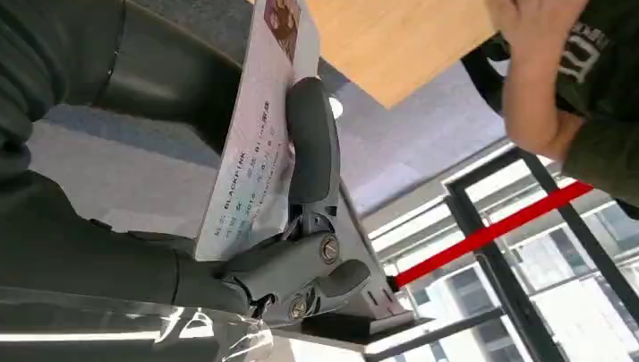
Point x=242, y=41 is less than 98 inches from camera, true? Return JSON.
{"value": true}
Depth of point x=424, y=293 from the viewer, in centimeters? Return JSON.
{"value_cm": 326.7}
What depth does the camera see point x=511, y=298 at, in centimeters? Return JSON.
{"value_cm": 279.0}
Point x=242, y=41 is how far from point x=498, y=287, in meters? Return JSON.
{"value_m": 2.495}
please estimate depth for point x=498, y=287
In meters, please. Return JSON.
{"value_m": 2.836}
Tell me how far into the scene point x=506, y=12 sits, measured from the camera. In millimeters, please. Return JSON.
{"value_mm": 442}
